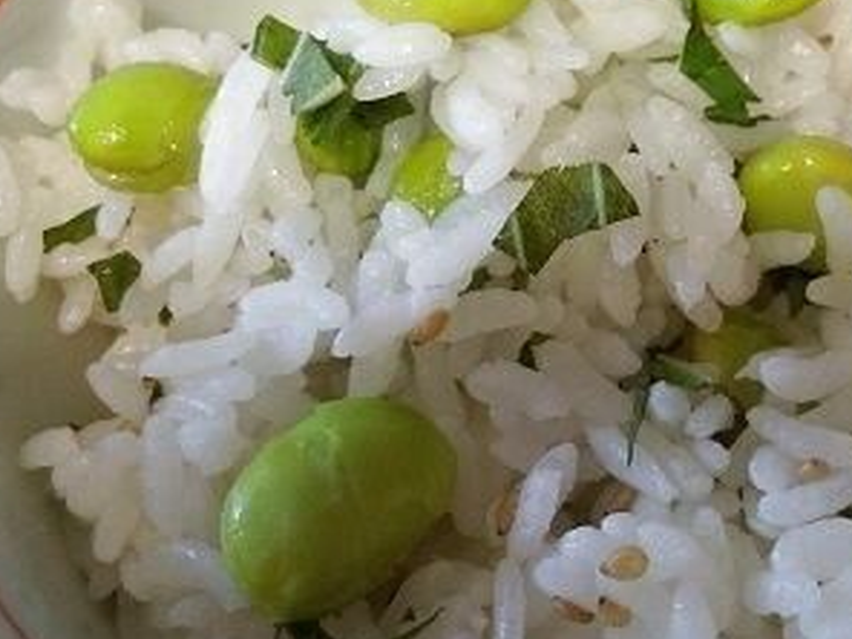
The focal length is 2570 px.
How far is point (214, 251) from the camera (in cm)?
21.9
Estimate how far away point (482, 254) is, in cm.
20.9
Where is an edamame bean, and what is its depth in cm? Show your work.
Location: (335, 505)
Endpoints: (240, 585), (430, 424)
Apparent size = sqrt((430 - 240)^2 + (585 - 424)^2) = 249 px
Actual size: about 1.9 cm
Depth = focal length * actual size / apparent size = 2570 * 1.9 / 249 = 19.6 cm
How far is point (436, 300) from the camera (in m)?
0.208
